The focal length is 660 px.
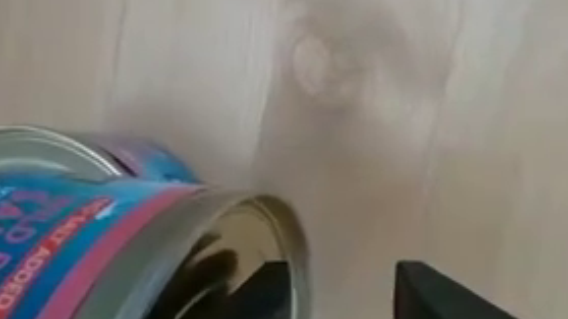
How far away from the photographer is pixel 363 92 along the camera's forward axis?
169mm

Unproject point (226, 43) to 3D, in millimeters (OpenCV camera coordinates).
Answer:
(-16, -31, 177)

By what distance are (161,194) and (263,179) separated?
2.72 inches

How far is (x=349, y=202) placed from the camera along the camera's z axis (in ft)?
0.56

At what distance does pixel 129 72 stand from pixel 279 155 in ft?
0.16

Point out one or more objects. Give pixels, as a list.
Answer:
- small round pink-salmon tin (43, 309)

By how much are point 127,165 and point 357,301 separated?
0.227 feet

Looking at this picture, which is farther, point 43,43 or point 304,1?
point 43,43

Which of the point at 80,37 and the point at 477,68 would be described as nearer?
the point at 477,68

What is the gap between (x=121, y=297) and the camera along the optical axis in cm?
9.0

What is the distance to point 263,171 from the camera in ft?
0.58

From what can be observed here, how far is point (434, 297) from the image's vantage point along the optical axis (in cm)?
8.8

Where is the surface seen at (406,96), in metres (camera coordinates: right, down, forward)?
(0.030, -0.016, 0.166)

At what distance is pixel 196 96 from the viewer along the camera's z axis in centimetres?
18.0

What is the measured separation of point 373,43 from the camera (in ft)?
0.55

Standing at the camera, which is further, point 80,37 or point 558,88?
point 80,37

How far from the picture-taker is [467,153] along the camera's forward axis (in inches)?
6.41

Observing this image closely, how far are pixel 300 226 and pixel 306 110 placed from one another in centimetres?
3.0
